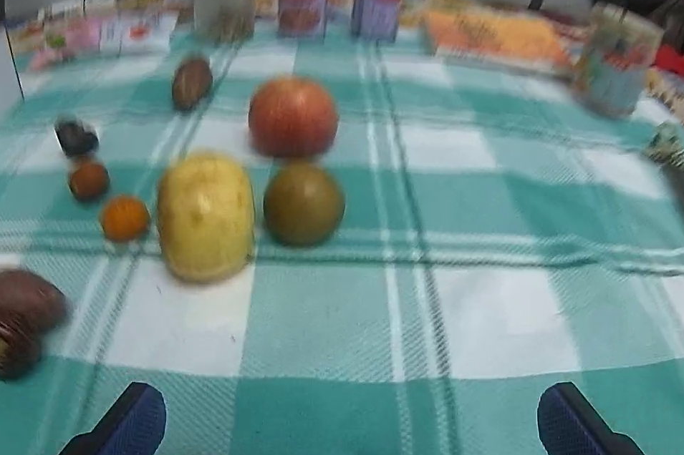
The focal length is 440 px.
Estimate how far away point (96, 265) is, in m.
0.243
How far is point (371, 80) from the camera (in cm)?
44.5
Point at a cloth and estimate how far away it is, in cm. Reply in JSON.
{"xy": [414, 310], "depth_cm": 23.8}
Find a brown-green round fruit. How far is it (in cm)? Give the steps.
Location: (304, 202)
Edges: (304, 160), (304, 247)
Size in the image = 247 − 160 = 87 px
Physical size ≈ 5.1 cm
Depth = focal length × physical size / size in the image = 440 × 5.1 / 87 = 25.8 cm
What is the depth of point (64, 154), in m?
0.328
